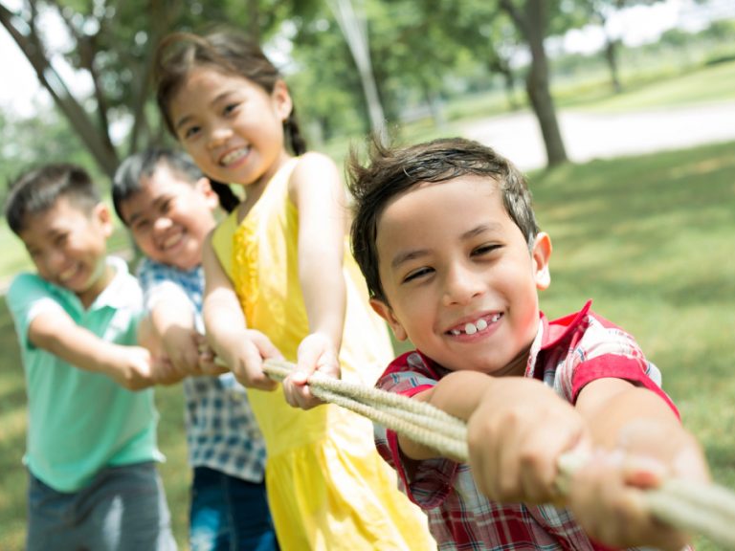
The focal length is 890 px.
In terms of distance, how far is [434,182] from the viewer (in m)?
1.43

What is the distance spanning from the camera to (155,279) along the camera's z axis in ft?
9.17

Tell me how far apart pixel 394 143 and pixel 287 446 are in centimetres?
78

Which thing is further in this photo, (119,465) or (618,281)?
(618,281)

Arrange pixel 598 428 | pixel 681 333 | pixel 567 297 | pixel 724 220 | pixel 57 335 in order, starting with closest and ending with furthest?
1. pixel 598 428
2. pixel 57 335
3. pixel 681 333
4. pixel 567 297
5. pixel 724 220

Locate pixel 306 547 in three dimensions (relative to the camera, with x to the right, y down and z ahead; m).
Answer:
(-0.14, 0.63, 2.06)

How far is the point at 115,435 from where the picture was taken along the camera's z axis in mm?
2792

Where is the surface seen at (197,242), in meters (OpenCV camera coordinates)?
(-0.54, -0.10, 2.83)

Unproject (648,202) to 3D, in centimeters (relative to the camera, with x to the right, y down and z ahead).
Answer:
(308, -80, 973)

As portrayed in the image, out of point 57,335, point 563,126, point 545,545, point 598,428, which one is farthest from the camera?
point 563,126

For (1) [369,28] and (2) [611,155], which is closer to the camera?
(2) [611,155]

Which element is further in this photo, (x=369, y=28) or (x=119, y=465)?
(x=369, y=28)

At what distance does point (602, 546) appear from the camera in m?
1.33

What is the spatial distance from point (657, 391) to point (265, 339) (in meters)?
1.04

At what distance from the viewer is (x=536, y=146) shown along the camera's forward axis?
888 inches

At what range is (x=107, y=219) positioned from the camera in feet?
10.1

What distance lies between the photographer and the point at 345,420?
207 centimetres

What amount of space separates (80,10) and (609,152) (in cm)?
1020

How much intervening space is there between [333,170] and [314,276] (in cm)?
36

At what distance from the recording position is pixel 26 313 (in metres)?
2.78

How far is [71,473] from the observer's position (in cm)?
274

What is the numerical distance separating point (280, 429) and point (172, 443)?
11.0 feet

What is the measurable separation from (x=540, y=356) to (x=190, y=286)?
5.28 feet
